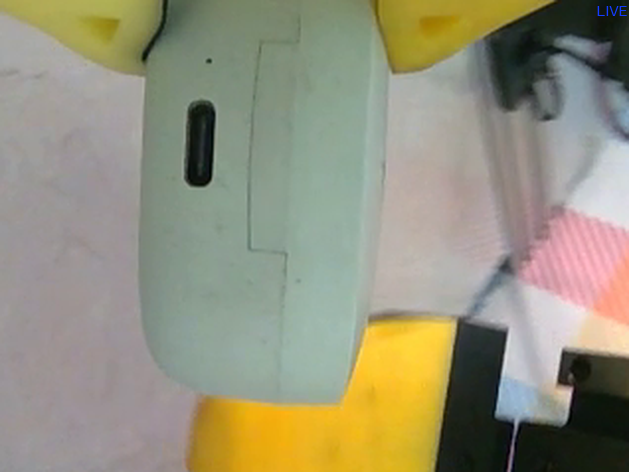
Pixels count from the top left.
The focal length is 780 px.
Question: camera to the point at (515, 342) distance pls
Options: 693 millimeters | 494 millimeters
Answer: 693 millimeters

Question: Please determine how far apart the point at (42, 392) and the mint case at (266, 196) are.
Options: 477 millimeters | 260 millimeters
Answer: 260 millimeters

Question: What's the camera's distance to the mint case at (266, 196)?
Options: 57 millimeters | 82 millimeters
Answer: 82 millimeters

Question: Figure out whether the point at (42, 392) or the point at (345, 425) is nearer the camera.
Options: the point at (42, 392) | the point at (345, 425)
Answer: the point at (345, 425)

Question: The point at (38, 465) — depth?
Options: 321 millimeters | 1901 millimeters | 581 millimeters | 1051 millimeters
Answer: 321 millimeters

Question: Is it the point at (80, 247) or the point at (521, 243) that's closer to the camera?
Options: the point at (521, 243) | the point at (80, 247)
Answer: the point at (80, 247)

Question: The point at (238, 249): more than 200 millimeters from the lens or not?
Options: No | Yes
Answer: No

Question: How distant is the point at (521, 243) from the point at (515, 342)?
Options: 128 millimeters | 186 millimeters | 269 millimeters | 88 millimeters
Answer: 88 millimeters

